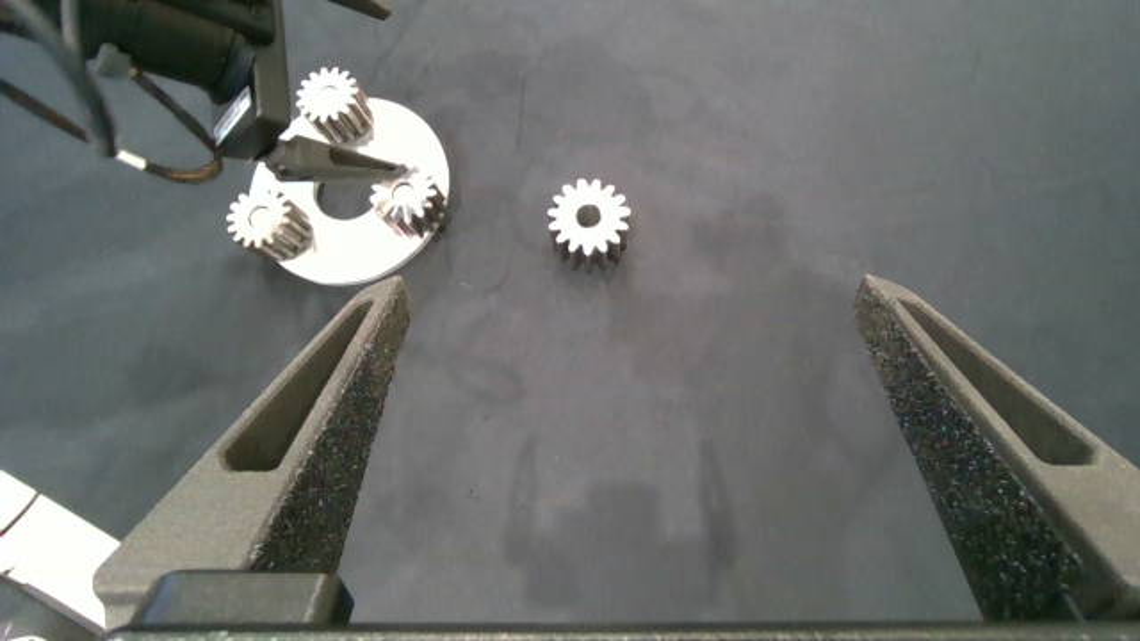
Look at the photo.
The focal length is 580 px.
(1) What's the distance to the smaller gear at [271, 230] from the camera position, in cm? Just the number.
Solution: 36.3
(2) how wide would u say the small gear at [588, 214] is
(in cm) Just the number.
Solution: 4.7
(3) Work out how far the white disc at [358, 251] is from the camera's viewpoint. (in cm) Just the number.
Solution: 38.0
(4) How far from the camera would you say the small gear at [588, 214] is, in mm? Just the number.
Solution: 361
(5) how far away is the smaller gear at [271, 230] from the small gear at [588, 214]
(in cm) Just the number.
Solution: 20.0
